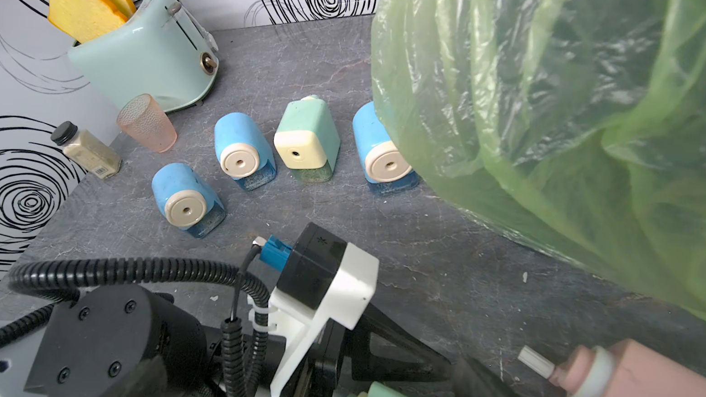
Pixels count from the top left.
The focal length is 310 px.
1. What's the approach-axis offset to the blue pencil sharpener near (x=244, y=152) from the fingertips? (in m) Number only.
0.294
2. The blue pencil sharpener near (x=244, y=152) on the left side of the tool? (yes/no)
Yes.
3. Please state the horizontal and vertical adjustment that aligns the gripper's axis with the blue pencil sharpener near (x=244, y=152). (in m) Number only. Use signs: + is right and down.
-0.083, 0.030
